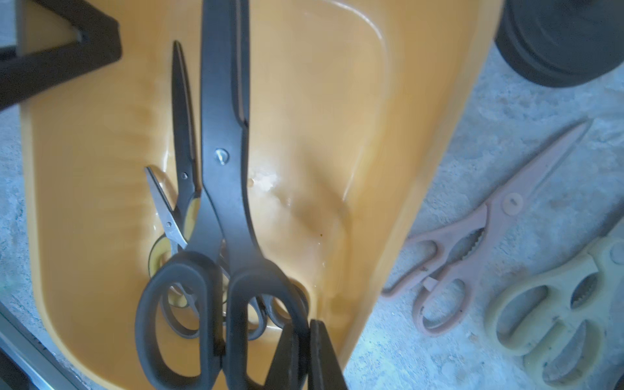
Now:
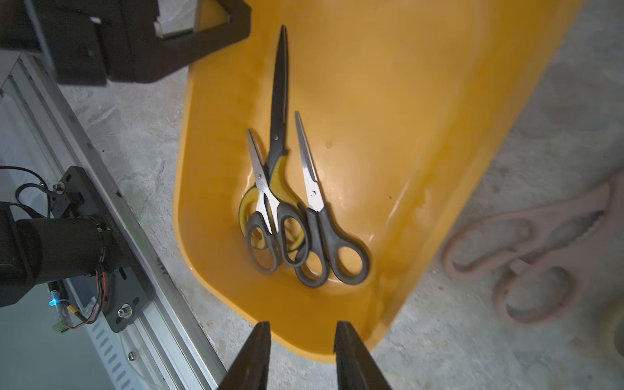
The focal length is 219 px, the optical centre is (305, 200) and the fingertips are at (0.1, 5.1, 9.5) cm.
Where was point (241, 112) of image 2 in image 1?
[134, 148]
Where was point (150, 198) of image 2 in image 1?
[5, 255]
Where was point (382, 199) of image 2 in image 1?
[313, 237]
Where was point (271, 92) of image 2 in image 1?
[171, 119]
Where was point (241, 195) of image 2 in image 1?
[149, 246]
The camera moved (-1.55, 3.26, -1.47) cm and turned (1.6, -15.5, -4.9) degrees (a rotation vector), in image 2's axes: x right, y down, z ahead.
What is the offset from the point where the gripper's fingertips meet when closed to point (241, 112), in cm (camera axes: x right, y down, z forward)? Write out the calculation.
Same point in image 1: (134, 148)
Lens distortion: small, but non-square pixels can throw off triangulation
Estimated depth ≈ 18.4 cm
Right of the camera ≈ -5.4 cm
Down from the camera ≈ -6.9 cm
From the fingertips = (right, down, depth) - fingertips = (-5.4, -6.9, 18.4) - (0.1, 5.1, 9.5) = (-5.5, -12.0, 8.9) cm
Between the fingers? no
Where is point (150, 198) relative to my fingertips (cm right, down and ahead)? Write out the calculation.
Same point in image 1: (5, 255)
Lens distortion: small, but non-square pixels can throw off triangulation
Estimated depth ≈ 26.7 cm
Right of the camera = (x - centre x) · depth / focal length = (150 - 305) · 26.7 / 219 = -18.9 cm
Down from the camera = (y - centre y) · depth / focal length = (198 - 200) · 26.7 / 219 = -0.2 cm
From the fingertips = (right, down, depth) - fingertips = (-18.9, -0.2, 26.7) - (0.1, 5.1, 9.5) = (-19.0, -5.3, 17.2) cm
Between the fingers? no
